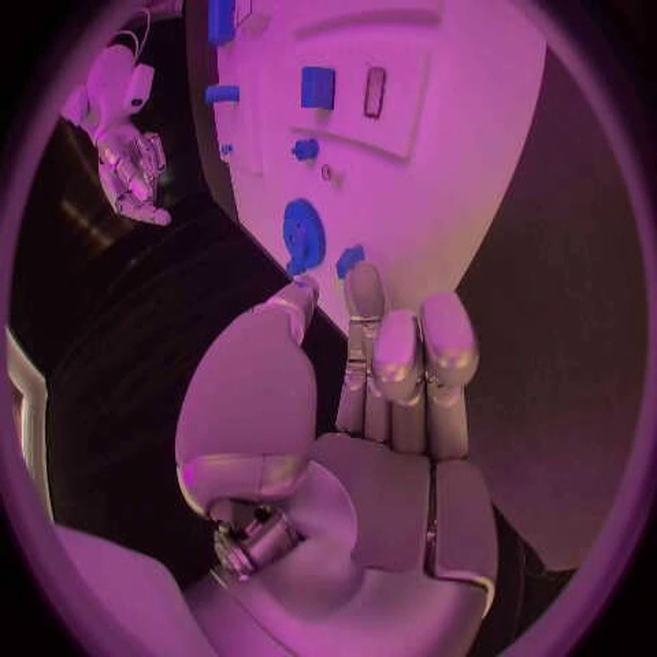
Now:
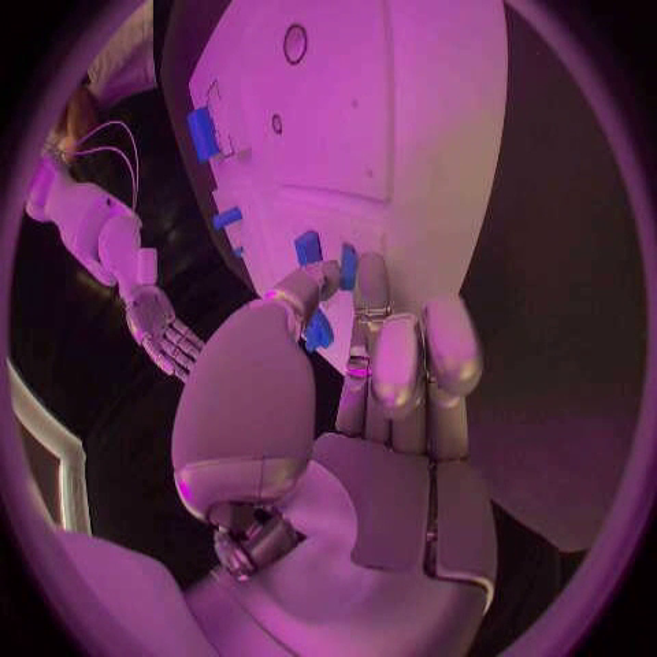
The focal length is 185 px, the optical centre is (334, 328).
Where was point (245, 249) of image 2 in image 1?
[234, 150]
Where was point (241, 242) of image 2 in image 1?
[231, 140]
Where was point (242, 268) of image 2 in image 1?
[227, 189]
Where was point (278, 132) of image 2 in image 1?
out of view
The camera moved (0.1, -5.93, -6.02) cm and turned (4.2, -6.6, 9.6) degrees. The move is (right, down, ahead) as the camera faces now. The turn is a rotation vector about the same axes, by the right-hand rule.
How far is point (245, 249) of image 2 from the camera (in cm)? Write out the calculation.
Same point in image 1: (234, 150)
Lens distortion: too large to triangulate
Estimated depth ≈ 30.0 cm
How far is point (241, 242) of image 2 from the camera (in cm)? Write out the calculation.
Same point in image 1: (231, 140)
Lens distortion: too large to triangulate
Estimated depth ≈ 29.7 cm
